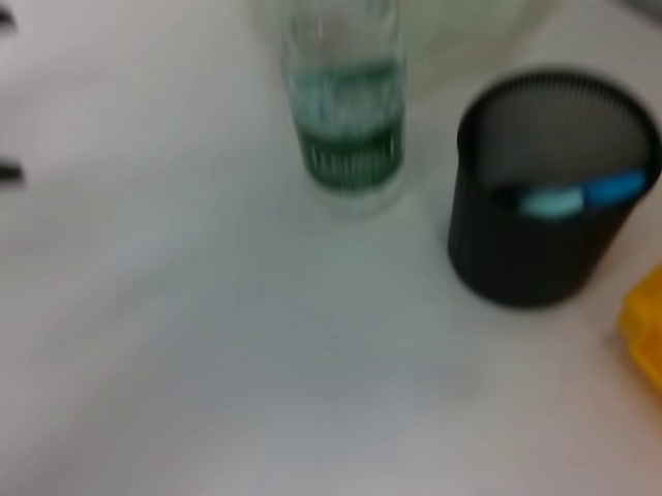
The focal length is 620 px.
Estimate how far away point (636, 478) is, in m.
0.291
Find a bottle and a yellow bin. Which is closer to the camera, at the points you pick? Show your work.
Bottle: pixel (347, 115), depth ≈ 29.8 cm
Yellow bin: pixel (647, 321), depth ≈ 27.0 cm
Comparison: 27.0 < 29.8
Answer: yellow bin
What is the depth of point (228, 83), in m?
0.434
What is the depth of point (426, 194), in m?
0.374
